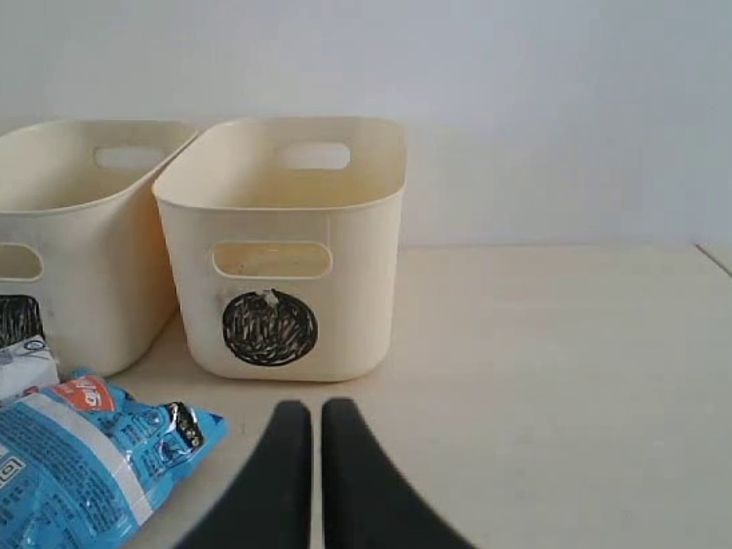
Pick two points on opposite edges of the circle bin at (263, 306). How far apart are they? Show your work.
Physical size ≈ 15.7 cm
Edge pixels: (168, 249), (397, 249)
Size in pixels = 397 - 168 = 229 px
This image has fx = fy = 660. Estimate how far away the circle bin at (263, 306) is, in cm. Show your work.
Distance from the camera = focal length · physical size / size in pixels = 660 · 15.7 / 229 = 45.2 cm
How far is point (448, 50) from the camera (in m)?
0.598
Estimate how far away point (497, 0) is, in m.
0.576
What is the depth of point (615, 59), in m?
0.596
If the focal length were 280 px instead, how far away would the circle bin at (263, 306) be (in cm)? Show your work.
Distance from the camera = focal length · physical size / size in pixels = 280 · 15.7 / 229 = 19.2 cm
